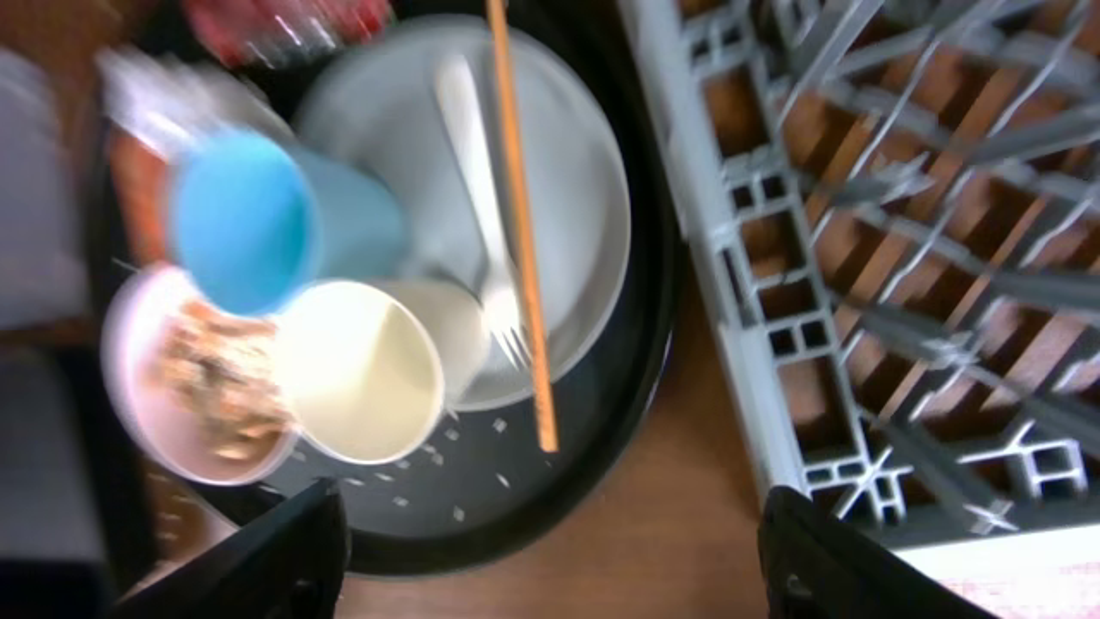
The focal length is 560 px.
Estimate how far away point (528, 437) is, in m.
0.301
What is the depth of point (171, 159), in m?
0.310
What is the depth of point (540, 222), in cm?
28.2
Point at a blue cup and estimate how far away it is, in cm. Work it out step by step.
Pixel: (287, 222)
Edge pixels: (174, 243), (379, 183)
Size in the image = √((379 − 174)² + (243 − 183)²) = 214 px
True size ≈ 9.3 cm
Depth = focal length × true size ÷ size in the image = 560 × 9.3 ÷ 214 = 24.3 cm
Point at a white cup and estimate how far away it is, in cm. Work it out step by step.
Pixel: (380, 346)
Edge pixels: (379, 463), (382, 285)
Size in the image = √((382 − 379)² + (463 − 285)²) = 178 px
True size ≈ 7.2 cm
Depth = focal length × true size ÷ size in the image = 560 × 7.2 ÷ 178 = 22.7 cm
